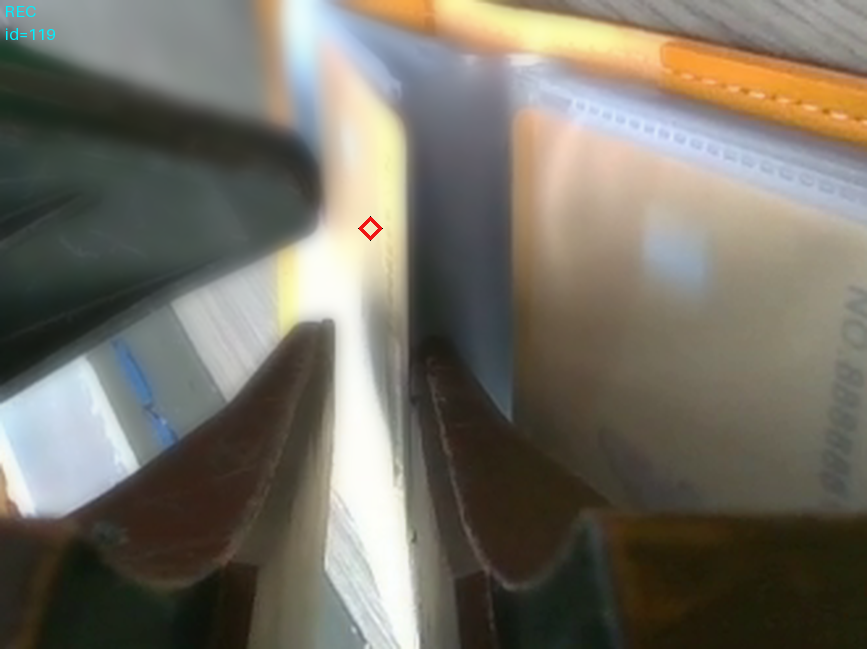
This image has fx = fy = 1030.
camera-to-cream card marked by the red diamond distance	0.15 meters.
